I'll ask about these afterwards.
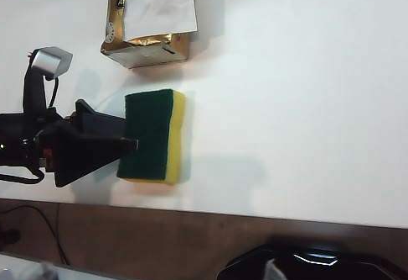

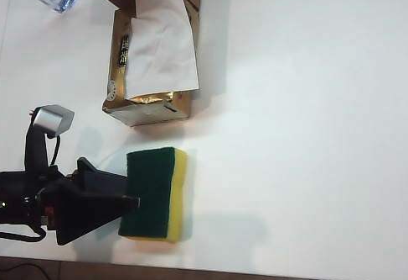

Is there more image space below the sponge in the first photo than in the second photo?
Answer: yes
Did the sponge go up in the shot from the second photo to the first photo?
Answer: yes
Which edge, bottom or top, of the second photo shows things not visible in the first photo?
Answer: top
